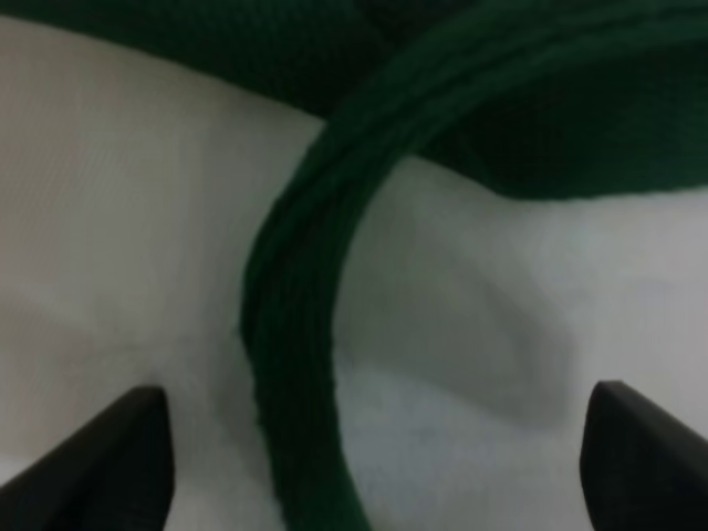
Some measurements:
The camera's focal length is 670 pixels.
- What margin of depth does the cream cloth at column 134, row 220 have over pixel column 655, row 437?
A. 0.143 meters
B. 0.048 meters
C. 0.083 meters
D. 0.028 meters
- D
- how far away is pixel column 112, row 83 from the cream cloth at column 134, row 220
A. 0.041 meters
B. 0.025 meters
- B
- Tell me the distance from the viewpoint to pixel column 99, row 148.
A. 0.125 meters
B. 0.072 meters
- A
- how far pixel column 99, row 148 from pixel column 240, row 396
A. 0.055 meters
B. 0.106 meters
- A
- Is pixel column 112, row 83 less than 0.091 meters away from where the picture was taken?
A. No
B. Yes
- A
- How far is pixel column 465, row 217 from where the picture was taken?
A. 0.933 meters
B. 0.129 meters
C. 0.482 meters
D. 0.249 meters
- B
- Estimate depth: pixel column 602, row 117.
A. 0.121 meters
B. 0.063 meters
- A
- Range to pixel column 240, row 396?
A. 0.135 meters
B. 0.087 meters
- A
